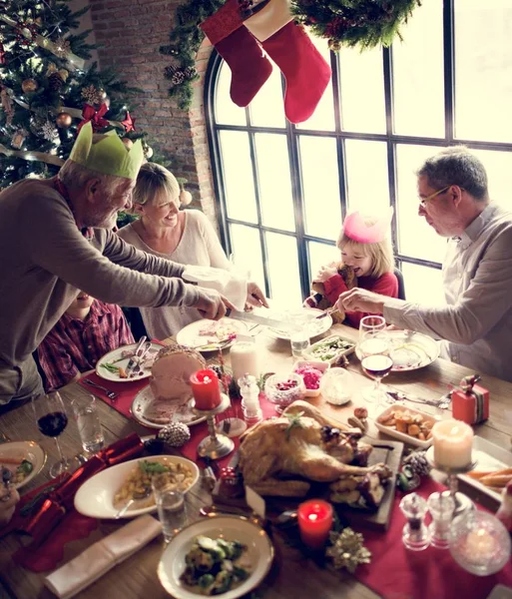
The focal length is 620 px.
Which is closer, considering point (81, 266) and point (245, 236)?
point (81, 266)

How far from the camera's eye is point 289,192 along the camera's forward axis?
4273mm

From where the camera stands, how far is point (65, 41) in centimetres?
358

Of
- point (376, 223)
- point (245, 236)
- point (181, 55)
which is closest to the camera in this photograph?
point (376, 223)

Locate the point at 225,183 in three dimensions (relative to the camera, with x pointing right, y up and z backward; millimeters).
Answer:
(-233, 875, -4645)

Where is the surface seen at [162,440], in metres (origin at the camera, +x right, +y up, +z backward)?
(-0.29, -0.43, -1.89)

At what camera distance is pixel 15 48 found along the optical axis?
138 inches

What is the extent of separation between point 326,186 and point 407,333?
6.09 feet

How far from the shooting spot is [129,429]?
2027 millimetres

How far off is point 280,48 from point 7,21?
5.02ft

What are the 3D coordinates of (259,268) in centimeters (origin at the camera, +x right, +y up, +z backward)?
(3, 24, -477)

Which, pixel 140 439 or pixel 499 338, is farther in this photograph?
pixel 499 338

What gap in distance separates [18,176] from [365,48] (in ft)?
7.12

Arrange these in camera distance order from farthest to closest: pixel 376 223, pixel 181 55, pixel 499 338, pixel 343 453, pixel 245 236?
1. pixel 245 236
2. pixel 181 55
3. pixel 376 223
4. pixel 499 338
5. pixel 343 453

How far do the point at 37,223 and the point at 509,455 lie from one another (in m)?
1.66

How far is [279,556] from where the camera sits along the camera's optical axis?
56.7 inches

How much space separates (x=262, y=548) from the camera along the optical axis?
4.67ft

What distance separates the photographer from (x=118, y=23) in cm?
446

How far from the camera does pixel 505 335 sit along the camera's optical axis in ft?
7.38

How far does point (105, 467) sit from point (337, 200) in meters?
2.64

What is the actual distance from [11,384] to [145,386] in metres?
0.61

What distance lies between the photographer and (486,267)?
2.17m
